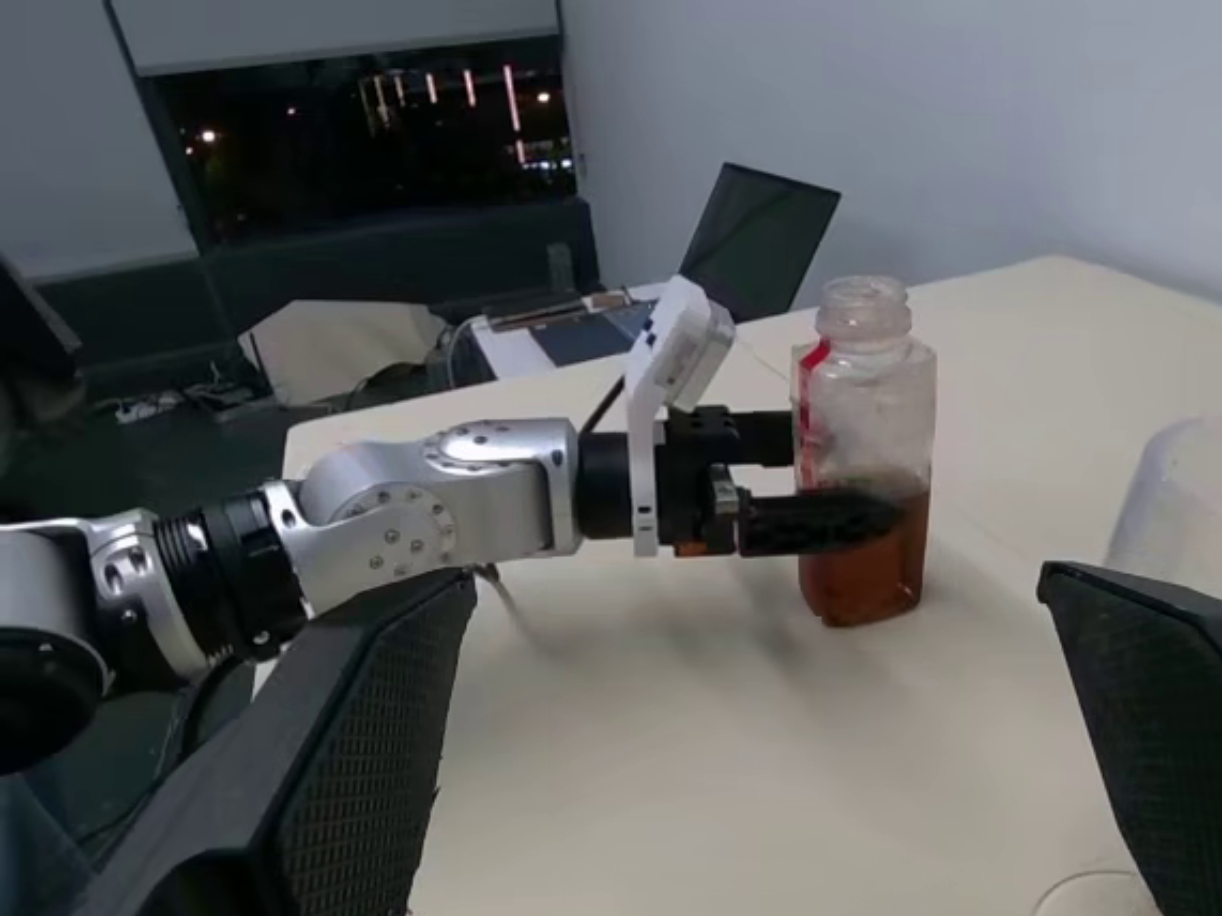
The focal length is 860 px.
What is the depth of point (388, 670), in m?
0.076
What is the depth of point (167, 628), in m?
0.303
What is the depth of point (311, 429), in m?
0.700
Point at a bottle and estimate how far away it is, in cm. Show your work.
Position in the image: (867, 379)
Opposite edges: (797, 451), (932, 451)
Size in the image = 932 - 797 = 135 px
Real size ≈ 5.6 cm
Depth = focal length × real size / size in the image = 860 × 5.6 / 135 = 35.7 cm
